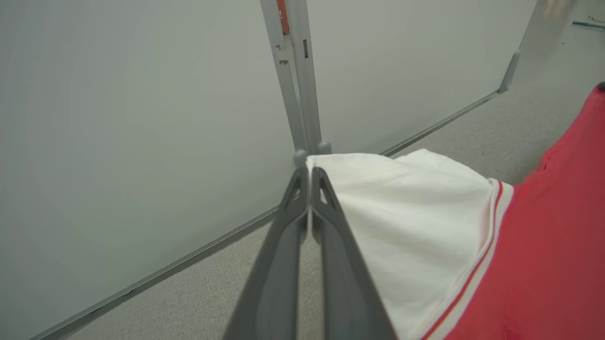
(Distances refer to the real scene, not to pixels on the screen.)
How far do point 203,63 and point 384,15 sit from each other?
1.237ft

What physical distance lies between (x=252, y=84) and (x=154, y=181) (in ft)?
0.906

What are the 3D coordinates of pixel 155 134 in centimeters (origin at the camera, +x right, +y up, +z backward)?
(-26.4, 5.0, -41.4)

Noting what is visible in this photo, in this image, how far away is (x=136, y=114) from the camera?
38.3 cm

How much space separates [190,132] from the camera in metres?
0.442

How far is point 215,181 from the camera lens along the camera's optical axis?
20.80 inches

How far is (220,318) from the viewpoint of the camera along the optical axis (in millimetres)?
237

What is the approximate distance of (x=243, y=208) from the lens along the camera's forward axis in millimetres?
613

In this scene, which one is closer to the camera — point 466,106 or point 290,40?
point 290,40

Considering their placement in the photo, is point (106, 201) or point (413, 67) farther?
point (413, 67)

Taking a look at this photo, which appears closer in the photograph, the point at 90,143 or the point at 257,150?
the point at 90,143

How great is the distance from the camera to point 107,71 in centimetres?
33.5

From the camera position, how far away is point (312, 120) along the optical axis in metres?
0.555

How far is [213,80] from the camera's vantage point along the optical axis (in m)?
0.410

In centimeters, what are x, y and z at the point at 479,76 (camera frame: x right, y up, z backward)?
(59.0, 28.4, -74.8)

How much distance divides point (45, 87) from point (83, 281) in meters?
0.459

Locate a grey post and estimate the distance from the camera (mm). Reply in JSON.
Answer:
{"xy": [295, 85], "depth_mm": 486}

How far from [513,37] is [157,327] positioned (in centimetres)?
112.6
